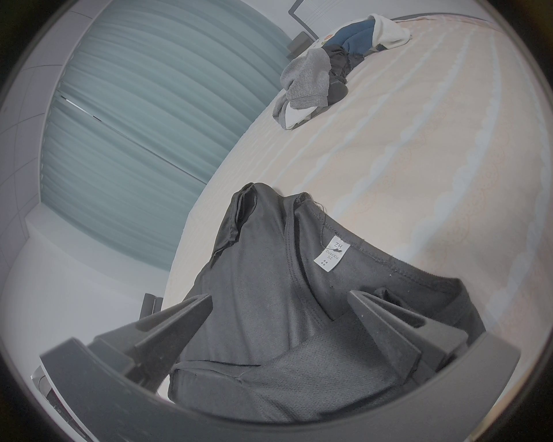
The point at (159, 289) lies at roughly 171.5 cm from the camera.
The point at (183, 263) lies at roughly 62.9 cm from the camera.
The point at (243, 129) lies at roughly 126.4 cm from the camera.
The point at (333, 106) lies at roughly 25.0 cm from the camera.
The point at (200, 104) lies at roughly 102.0 cm from the camera.
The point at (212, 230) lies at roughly 43.8 cm from the camera.
